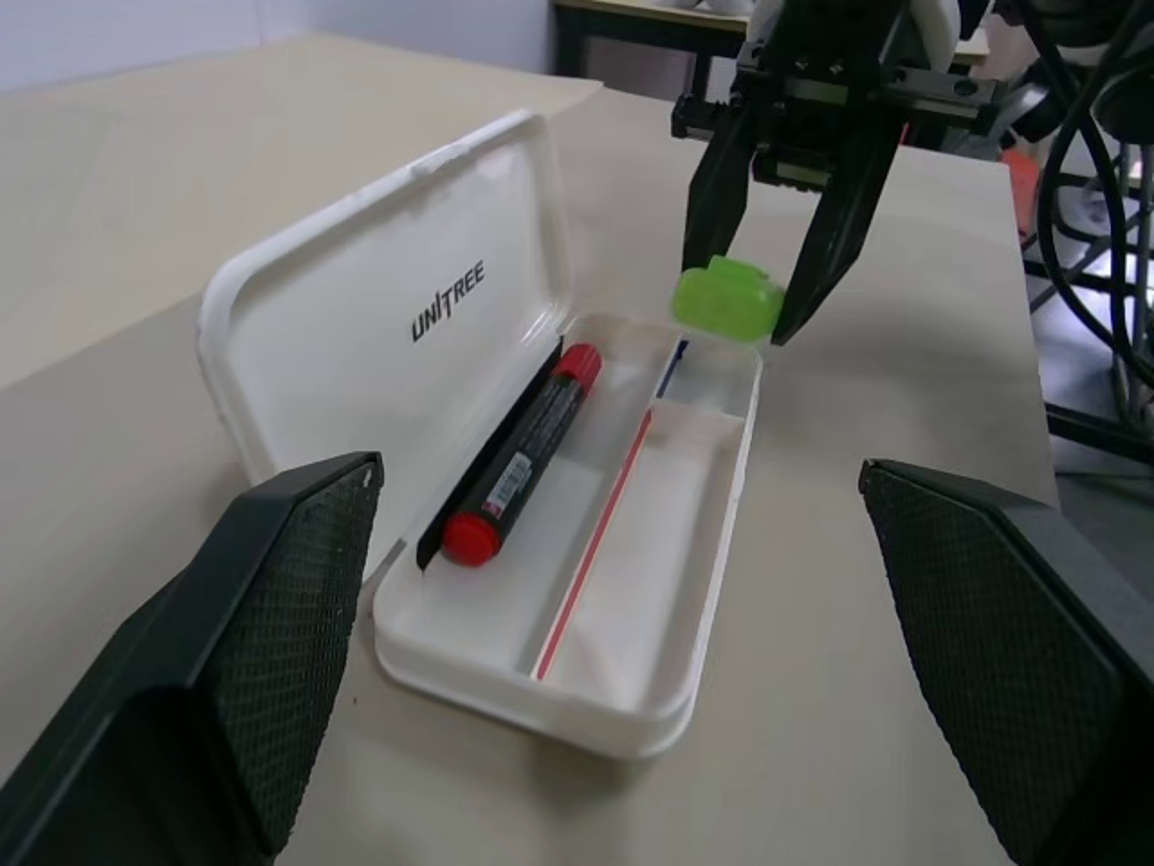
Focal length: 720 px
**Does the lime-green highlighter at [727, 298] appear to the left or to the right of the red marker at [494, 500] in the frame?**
Right

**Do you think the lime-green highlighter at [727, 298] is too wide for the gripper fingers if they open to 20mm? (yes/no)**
Yes

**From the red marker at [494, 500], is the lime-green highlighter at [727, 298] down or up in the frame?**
Up

